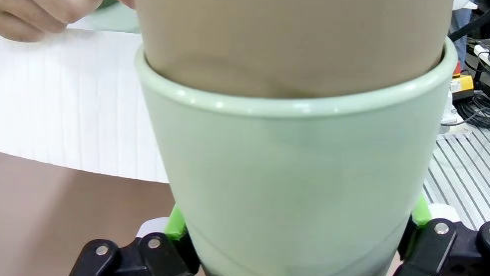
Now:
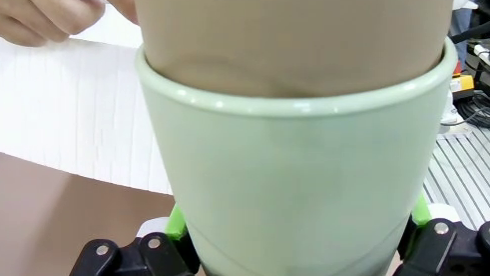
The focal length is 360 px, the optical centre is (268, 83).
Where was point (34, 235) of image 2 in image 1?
[33, 235]
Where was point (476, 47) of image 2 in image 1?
[476, 47]
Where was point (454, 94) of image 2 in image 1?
[454, 94]
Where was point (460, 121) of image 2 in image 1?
[460, 121]
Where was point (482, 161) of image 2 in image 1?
[482, 161]
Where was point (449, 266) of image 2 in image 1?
on the gripper
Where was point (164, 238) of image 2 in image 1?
on the gripper
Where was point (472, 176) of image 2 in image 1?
[472, 176]
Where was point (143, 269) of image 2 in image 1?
on the gripper
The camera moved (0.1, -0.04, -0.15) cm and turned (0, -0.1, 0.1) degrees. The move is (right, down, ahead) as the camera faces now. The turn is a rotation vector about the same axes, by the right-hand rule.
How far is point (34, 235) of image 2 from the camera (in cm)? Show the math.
In image 1: (33, 235)
Lens distortion: too large to triangulate
Depth ≈ 32.7 cm
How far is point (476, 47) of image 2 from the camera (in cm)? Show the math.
In image 1: (476, 47)
Lens distortion: too large to triangulate
Depth ≈ 103.4 cm
